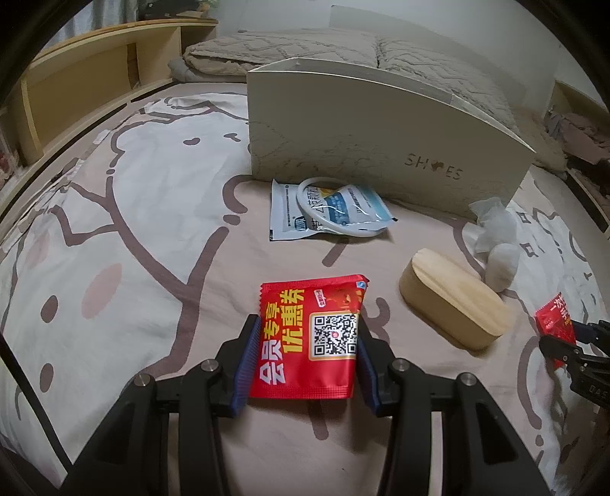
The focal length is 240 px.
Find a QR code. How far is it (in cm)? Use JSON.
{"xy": [333, 338], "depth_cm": 9.8}
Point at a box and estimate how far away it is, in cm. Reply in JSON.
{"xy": [397, 135], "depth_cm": 17.1}
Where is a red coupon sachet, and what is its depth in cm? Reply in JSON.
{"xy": [308, 347], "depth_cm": 9.8}
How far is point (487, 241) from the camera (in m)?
0.163
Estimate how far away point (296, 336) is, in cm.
10.2
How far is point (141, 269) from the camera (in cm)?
13.8
